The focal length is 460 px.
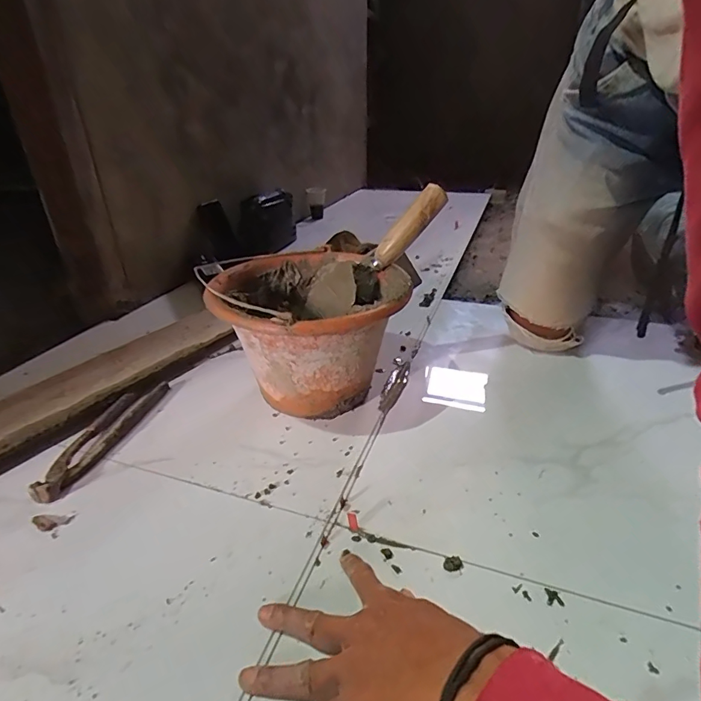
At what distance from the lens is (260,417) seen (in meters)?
0.602

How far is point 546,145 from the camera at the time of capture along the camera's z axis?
0.593 metres

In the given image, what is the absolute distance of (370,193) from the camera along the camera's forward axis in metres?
2.040

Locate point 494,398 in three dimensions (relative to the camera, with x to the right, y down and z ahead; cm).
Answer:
(20.8, 6.9, 66.1)

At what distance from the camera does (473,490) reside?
0.484 m

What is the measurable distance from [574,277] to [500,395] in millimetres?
190

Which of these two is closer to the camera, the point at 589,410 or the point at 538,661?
the point at 538,661

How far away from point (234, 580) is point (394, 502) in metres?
0.170

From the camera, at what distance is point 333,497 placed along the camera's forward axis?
47.7cm

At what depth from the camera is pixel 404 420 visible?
0.590m

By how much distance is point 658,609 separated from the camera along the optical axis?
1.212 feet

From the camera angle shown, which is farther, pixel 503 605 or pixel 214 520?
pixel 214 520

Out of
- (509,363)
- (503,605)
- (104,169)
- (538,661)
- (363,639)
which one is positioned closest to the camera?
(538,661)

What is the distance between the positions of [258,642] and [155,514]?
0.596ft

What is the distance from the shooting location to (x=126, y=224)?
1.078 metres

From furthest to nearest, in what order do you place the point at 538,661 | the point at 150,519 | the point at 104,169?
1. the point at 104,169
2. the point at 150,519
3. the point at 538,661

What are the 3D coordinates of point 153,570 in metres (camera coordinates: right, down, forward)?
(-0.177, 0.198, 0.403)

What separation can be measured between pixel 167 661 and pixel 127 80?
0.912m

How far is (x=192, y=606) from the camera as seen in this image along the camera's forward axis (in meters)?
0.377

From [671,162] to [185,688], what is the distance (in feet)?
2.206

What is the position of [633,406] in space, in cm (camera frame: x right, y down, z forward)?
(37.4, 7.4, 60.8)

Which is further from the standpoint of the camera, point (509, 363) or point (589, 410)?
point (509, 363)

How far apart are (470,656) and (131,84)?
1.018 m
